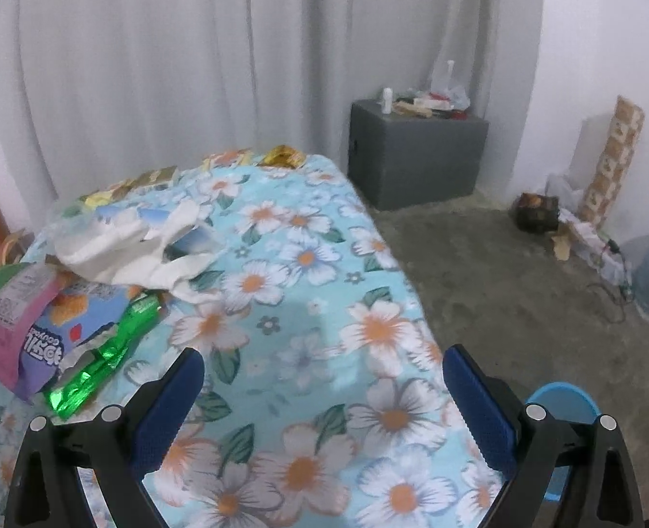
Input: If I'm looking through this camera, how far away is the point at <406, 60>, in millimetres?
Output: Around 1091 millimetres
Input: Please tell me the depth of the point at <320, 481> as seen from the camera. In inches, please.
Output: Around 5.2 inches
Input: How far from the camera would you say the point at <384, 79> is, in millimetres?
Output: Around 1136 millimetres
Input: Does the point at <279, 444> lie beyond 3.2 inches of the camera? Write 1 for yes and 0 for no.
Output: 1
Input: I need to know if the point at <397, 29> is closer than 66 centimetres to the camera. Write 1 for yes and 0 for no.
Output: 0
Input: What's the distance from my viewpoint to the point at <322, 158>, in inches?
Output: Around 18.4 inches
